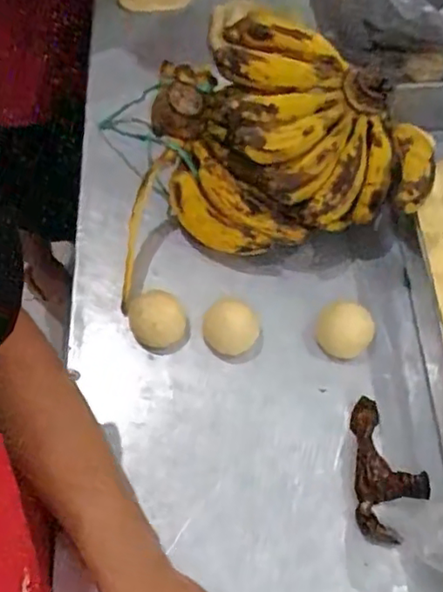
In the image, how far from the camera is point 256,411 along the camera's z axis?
56.9 cm

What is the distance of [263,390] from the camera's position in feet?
1.896

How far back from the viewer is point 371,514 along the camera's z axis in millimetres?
491

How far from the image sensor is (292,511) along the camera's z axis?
20.52 inches

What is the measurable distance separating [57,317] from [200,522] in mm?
267

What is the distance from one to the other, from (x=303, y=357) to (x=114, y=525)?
0.250 metres

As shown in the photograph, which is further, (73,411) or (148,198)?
(148,198)

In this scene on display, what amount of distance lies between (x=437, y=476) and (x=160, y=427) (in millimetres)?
254

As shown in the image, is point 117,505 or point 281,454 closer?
point 117,505

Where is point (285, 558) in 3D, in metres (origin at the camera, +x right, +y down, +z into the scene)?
(0.056, 0.228, 0.500)

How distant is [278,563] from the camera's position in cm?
49.7

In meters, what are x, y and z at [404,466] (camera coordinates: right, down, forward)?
(0.164, 0.154, 0.526)

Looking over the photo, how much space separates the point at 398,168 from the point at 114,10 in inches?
18.55

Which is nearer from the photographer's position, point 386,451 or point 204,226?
point 386,451

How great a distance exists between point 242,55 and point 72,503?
0.427 meters

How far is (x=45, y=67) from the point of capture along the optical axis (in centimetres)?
75.5

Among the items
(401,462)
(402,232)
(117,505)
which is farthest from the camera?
(402,232)

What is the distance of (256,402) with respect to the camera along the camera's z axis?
1.885 feet

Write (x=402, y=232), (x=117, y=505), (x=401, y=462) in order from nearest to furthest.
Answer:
(x=117, y=505)
(x=401, y=462)
(x=402, y=232)

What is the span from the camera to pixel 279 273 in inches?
24.92

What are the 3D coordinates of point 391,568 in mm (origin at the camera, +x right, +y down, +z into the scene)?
(145, 231, 486)

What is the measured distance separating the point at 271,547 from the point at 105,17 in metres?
0.711

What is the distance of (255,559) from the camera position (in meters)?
0.498
